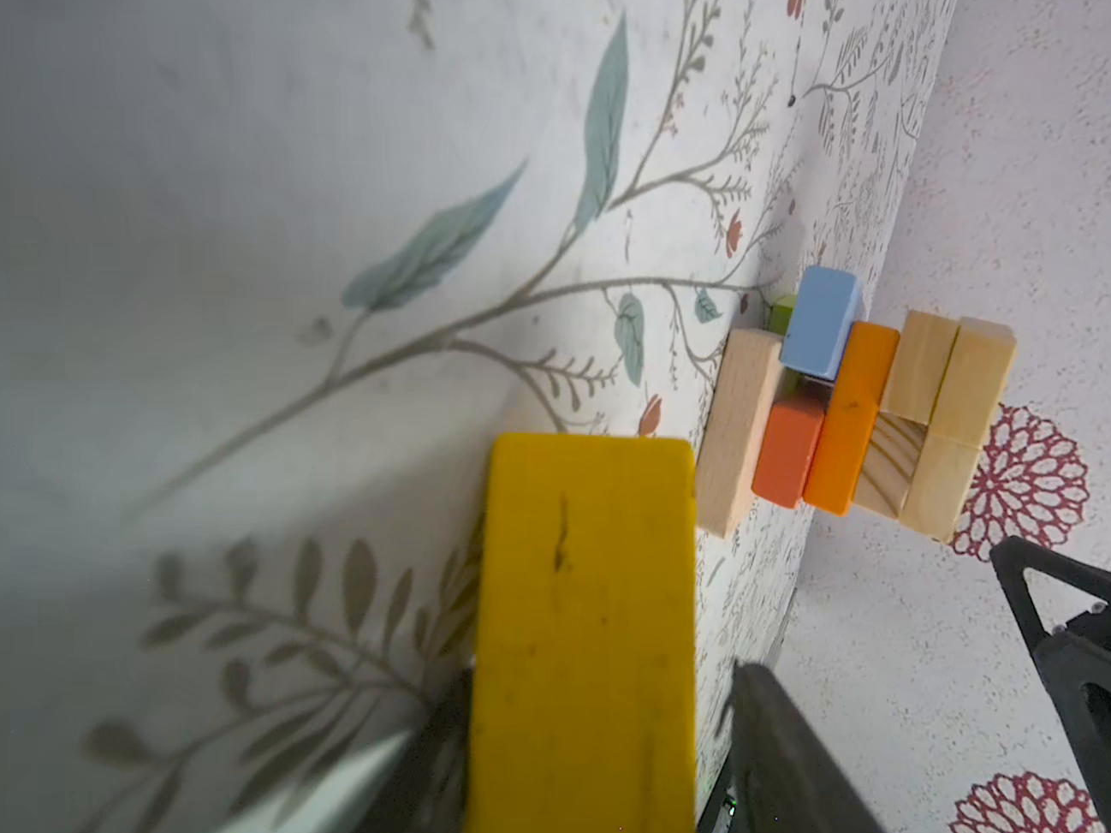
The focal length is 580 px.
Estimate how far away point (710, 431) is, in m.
0.176
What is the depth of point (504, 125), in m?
0.069
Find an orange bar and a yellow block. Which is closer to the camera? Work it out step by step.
Orange bar: pixel (870, 349), depth: about 18.0 cm
Yellow block: pixel (585, 675), depth: about 7.6 cm
Compare the depths: 7.6 < 18.0
Closer: yellow block
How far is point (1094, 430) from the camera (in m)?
0.589
